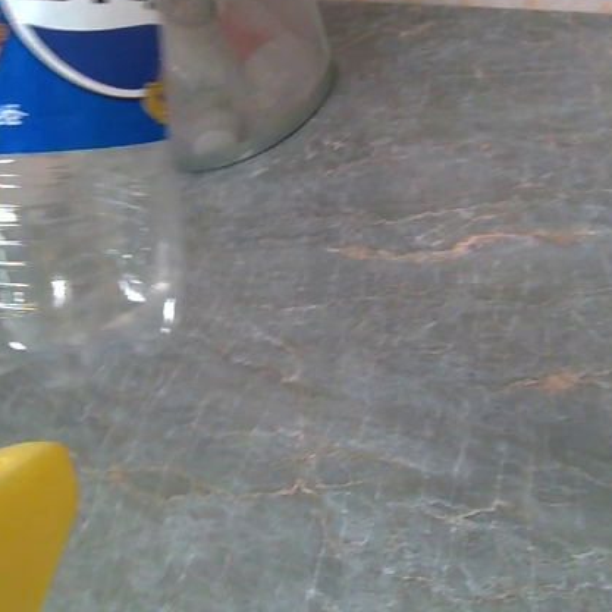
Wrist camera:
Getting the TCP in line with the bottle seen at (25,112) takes 7.7 centimetres left and 4.5 centimetres up.
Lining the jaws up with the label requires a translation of 7.4 centimetres left and 6.3 centimetres up.
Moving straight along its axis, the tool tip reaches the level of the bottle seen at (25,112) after 6.4 centimetres.
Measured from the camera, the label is 12.5 centimetres away.
